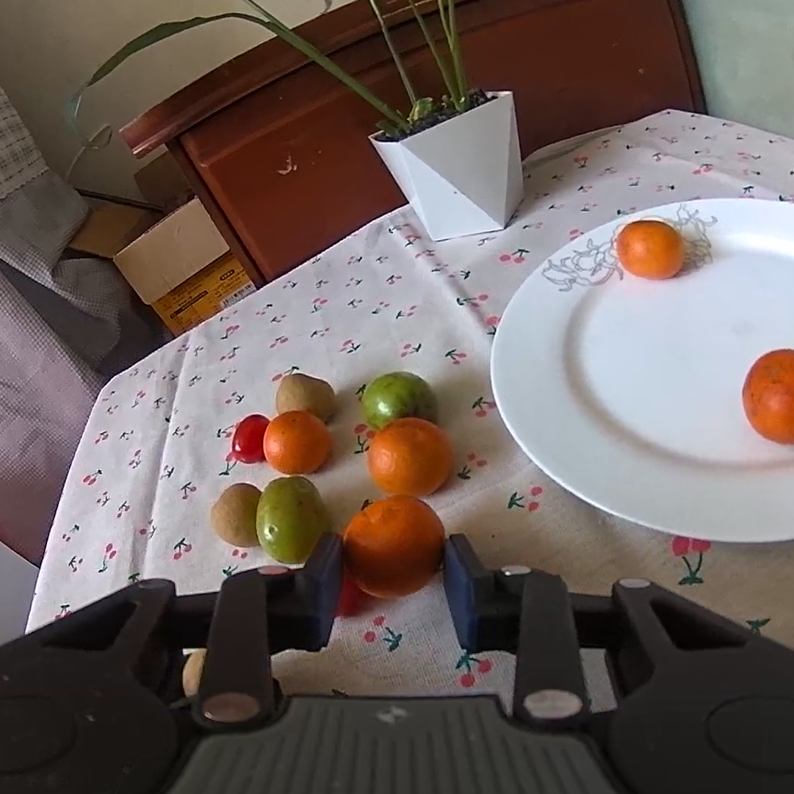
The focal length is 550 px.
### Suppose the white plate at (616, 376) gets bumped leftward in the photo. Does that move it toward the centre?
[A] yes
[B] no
[A] yes

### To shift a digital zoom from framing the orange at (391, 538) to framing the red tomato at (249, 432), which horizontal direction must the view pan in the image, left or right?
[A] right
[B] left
[B] left

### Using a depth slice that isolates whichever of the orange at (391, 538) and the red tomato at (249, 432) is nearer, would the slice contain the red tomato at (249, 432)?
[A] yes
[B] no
[B] no

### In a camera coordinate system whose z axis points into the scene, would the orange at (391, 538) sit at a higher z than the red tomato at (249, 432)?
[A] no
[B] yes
[A] no

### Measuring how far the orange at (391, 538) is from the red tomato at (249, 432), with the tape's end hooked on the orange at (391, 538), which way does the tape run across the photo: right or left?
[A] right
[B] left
[B] left

